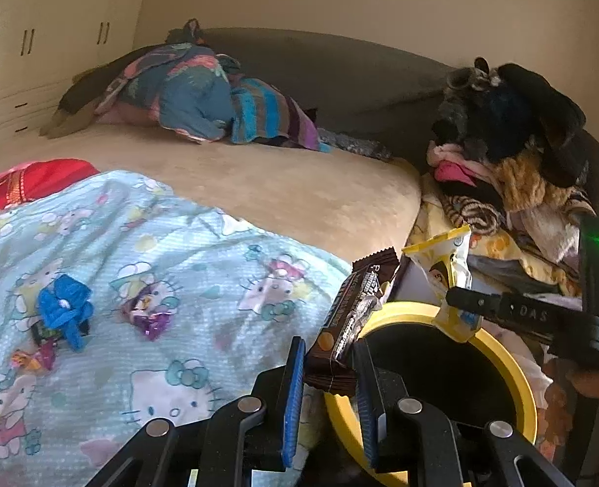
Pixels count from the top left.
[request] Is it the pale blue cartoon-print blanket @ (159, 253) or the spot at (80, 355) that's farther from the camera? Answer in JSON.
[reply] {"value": "pale blue cartoon-print blanket @ (159, 253)"}
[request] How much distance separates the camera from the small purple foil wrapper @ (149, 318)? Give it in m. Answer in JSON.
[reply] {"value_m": 0.294}
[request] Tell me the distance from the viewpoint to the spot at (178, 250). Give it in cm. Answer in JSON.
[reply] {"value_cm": 41.0}
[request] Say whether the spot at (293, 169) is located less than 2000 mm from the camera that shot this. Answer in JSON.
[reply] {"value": true}
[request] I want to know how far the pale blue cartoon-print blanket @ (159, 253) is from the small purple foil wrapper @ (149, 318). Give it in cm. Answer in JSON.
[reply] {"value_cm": 12.5}
